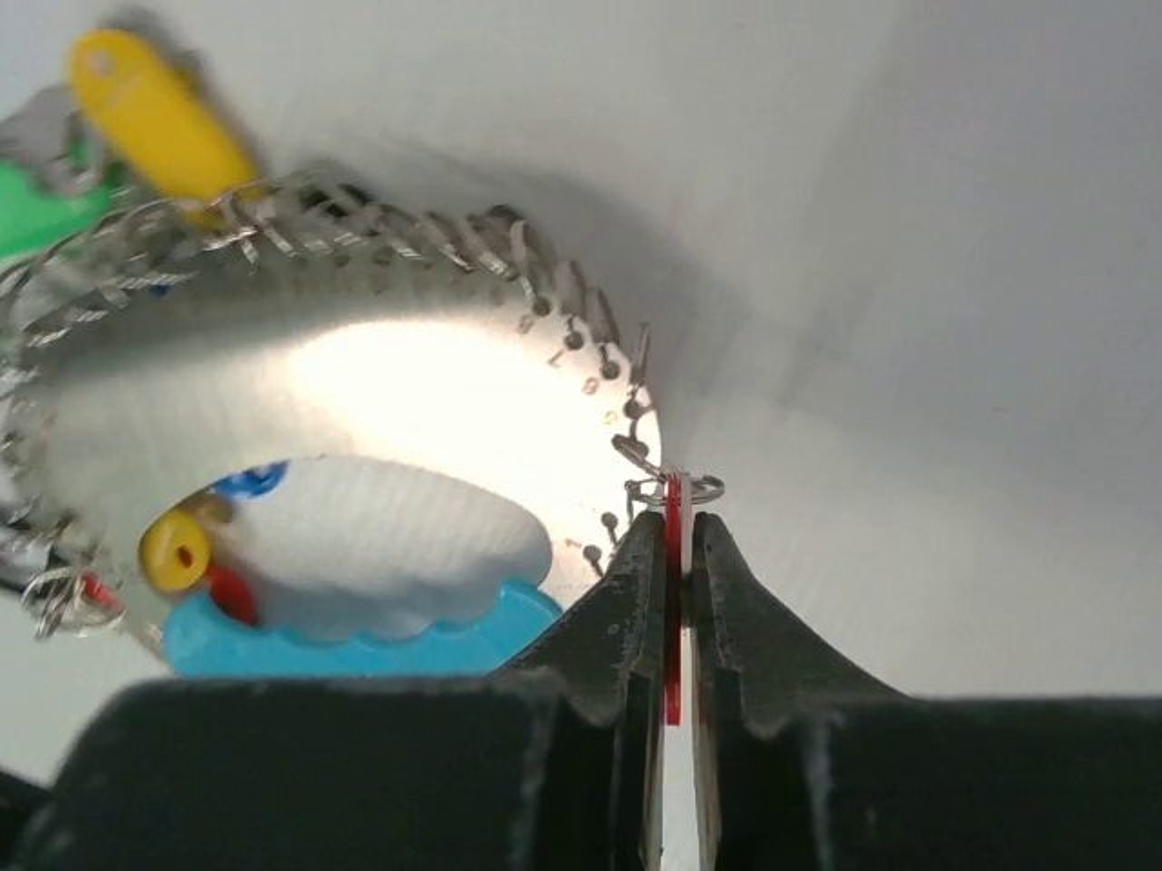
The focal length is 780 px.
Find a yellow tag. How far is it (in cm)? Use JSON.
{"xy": [140, 104], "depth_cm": 17.3}
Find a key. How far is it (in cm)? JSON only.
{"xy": [33, 140], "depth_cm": 18.6}
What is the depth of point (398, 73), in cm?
17.7
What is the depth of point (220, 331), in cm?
18.2
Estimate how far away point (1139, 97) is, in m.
0.169
